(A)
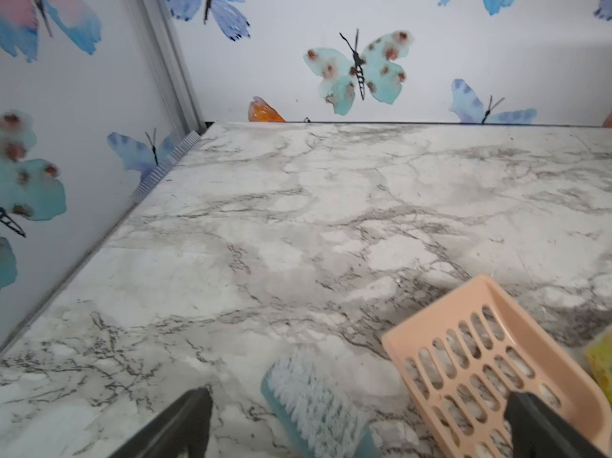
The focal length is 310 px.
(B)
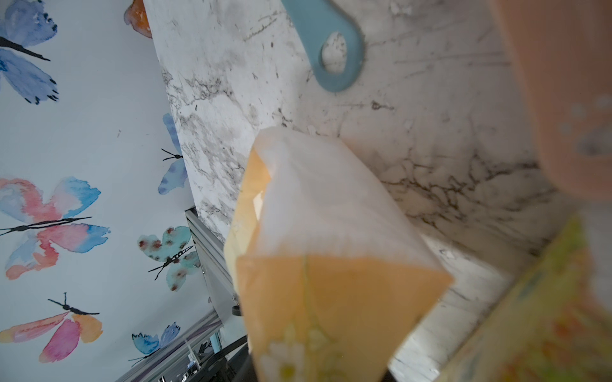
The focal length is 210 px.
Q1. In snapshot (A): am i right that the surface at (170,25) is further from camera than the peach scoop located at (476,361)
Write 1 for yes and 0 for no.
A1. 1

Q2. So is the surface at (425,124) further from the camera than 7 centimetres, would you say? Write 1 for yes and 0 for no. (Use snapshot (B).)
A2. 1

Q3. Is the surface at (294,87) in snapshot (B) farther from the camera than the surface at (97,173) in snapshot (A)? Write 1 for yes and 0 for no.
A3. 0

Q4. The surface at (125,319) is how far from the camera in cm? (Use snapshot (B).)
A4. About 41.9 centimetres.

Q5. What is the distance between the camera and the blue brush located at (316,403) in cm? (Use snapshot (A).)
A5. About 17.5 centimetres.

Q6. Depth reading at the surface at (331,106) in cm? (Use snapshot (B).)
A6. About 12.2 centimetres.

